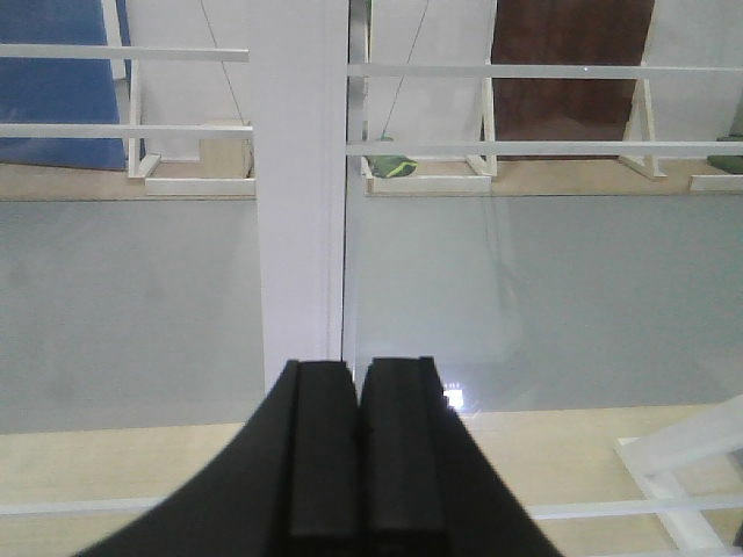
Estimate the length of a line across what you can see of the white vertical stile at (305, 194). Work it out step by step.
True size ~ 7.7 cm
Edge pixels: (257, 194), (344, 194)
Size in the image = 344 - 257 = 87 px
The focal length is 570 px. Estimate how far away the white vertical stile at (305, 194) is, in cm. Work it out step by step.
Distance from the camera = focal length * true size / size in the image = 570 * 7.7 / 87 = 50.4 cm
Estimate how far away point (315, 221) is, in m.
0.517
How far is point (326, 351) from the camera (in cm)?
58.3
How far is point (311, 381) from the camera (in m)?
0.102
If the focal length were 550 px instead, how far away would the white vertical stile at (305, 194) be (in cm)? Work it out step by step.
Distance from the camera = focal length * true size / size in the image = 550 * 7.7 / 87 = 48.7 cm
